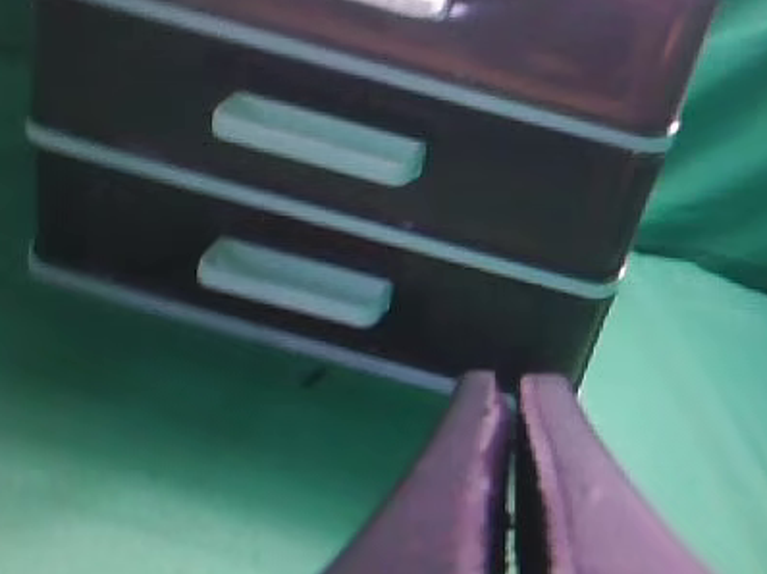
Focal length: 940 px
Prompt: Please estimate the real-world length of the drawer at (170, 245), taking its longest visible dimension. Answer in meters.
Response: I make the drawer at (170, 245) about 0.316 metres.

